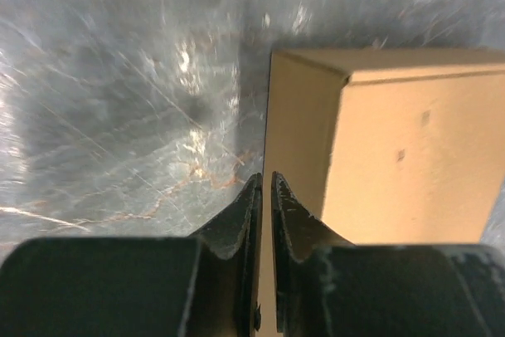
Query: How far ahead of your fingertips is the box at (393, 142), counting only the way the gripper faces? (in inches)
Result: about 0.9 inches
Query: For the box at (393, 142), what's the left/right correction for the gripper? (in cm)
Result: 6.5 centimetres to the right
